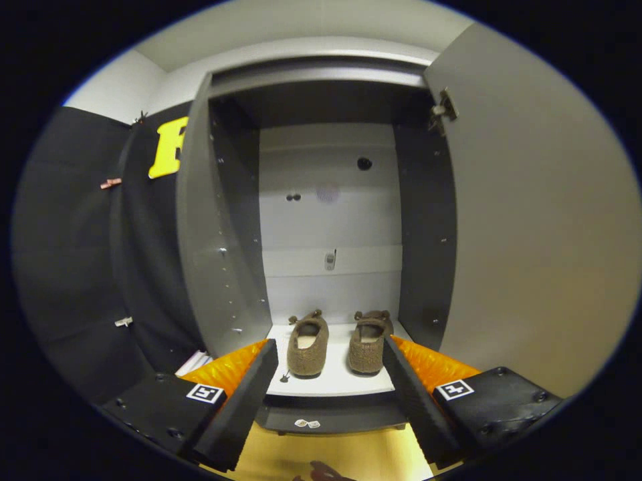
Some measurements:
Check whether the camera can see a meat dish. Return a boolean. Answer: False
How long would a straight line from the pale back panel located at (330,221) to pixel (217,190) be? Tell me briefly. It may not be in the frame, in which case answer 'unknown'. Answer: Close to 275 millimeters.
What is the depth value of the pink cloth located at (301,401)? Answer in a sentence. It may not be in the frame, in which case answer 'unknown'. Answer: unknown
